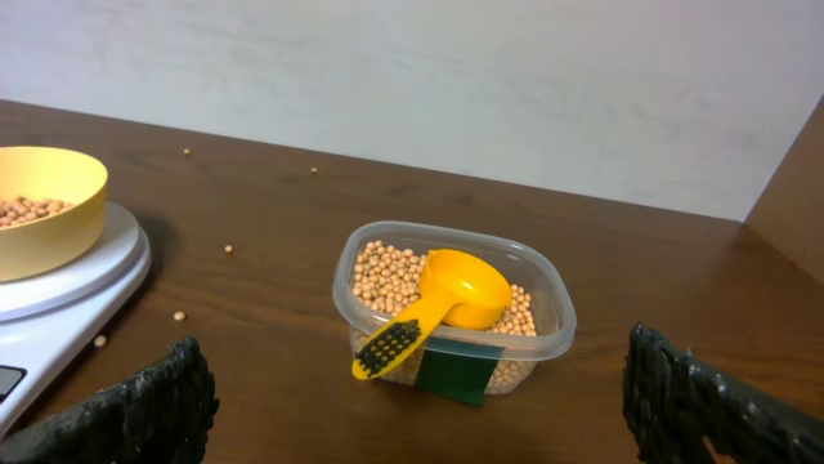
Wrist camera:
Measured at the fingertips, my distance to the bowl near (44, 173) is 35.6 cm.
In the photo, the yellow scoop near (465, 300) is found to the right of the gripper.
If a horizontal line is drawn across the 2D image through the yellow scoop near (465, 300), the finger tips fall below it.
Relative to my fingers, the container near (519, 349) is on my right.
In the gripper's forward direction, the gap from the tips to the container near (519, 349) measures 11.9 cm.
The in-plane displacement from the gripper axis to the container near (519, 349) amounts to 6.4 cm right and 9.2 cm down.
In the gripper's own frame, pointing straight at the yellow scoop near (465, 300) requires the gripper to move down.
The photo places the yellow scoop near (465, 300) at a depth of 26.5 cm.
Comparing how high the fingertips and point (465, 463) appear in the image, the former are higher.
